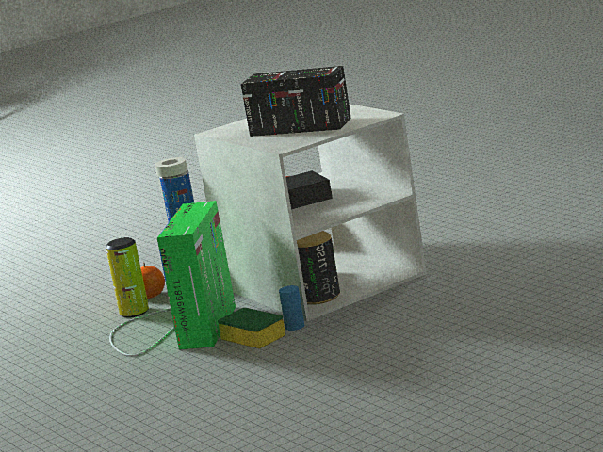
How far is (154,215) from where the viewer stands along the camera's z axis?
3.296 metres

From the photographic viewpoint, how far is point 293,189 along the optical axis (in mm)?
2657

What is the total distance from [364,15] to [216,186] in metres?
2.575

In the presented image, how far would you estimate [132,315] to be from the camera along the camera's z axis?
270.5 centimetres

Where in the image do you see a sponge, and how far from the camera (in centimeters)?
(252, 328), 247.0 centimeters

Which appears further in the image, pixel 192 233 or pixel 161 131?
pixel 161 131

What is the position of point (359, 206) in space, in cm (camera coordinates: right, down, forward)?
(9.8, -3.3, 261.8)

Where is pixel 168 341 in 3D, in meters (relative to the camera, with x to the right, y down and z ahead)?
(-0.222, 0.192, 2.572)

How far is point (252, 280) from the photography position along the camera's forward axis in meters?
2.673

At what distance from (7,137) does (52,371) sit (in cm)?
183.7

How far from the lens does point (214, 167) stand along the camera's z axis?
105.00 inches

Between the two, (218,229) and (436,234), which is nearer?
(218,229)

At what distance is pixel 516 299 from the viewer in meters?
2.501

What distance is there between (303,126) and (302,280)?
25.9 centimetres

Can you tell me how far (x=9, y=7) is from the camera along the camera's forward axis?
5.601 meters

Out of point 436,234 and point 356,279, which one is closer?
point 356,279

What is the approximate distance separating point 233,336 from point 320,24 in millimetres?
2760

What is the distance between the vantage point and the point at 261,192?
8.381 ft

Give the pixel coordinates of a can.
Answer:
(318, 267)
